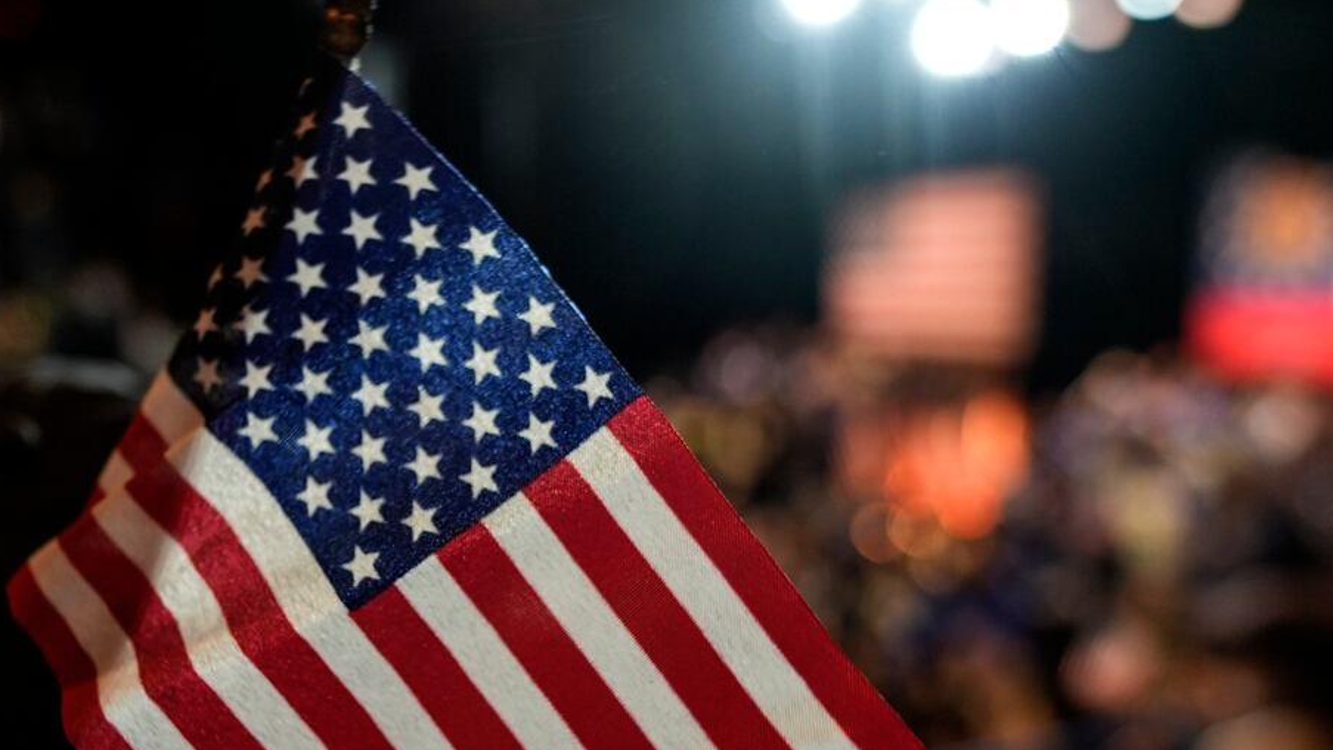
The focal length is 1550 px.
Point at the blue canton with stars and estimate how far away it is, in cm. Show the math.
Pixel: (388, 344)
Opposite edges: (307, 84), (449, 538)
Size in pixels = sqrt((449 - 307)^2 + (538 - 84)^2) = 476 px
Actual size ≈ 14.0 cm
Distance = focal length * actual size / size in pixels = 1550 * 14.0 / 476 = 45.6 cm
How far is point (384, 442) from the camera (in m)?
0.457
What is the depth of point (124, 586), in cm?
44.7
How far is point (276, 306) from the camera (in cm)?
45.9
